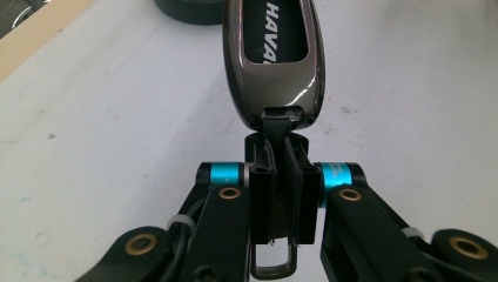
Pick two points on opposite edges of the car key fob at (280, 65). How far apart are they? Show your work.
True span: about 3.5 cm
Endpoints: (226, 65), (323, 65)
Span in pixels = 323 - 226 = 97 px
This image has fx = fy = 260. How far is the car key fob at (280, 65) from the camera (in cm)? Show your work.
Depth = focal length * true span / span in pixels = 260 * 3.5 / 97 = 9.4 cm
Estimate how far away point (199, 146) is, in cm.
23.6
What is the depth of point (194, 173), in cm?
22.4
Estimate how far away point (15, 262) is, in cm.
18.9
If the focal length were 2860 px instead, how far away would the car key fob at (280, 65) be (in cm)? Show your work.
Depth = focal length * true span / span in pixels = 2860 * 3.5 / 97 = 103.2 cm
